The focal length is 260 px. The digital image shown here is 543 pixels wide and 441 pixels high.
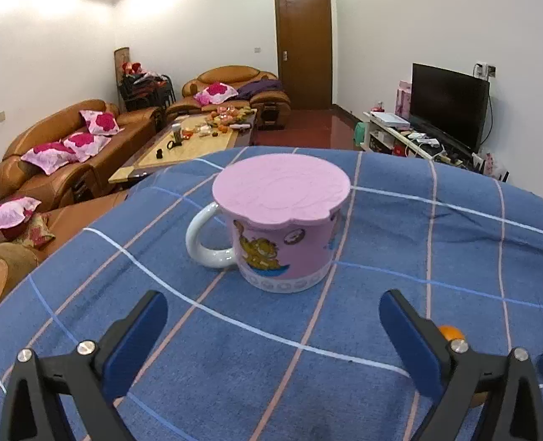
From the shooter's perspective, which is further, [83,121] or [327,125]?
[327,125]

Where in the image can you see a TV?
(448,109)

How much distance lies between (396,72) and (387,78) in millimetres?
185

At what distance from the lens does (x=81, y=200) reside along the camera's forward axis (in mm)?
1410

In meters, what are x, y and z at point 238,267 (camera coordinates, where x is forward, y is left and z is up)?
(0.216, 0.028, -0.040)

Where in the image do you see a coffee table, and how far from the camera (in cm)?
(196, 138), 157.5 cm

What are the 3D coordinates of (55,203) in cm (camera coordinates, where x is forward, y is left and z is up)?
(117.6, 134.8, 10.5)

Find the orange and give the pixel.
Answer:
(450,332)

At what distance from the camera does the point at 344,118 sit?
353.5cm

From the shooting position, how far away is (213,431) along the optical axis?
0.110 metres

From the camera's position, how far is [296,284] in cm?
19.6

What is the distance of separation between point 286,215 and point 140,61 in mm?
4443

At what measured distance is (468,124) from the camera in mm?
1106

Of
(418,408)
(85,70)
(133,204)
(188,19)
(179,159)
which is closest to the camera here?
(418,408)

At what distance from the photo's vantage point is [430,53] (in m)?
1.428

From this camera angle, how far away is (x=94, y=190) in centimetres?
157.3

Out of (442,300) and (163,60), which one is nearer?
(442,300)

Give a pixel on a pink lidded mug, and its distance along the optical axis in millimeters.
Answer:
(280, 221), 149 millimeters

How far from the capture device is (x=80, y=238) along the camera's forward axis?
0.217m

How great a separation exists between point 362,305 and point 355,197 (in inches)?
4.82

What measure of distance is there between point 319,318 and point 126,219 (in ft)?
0.697
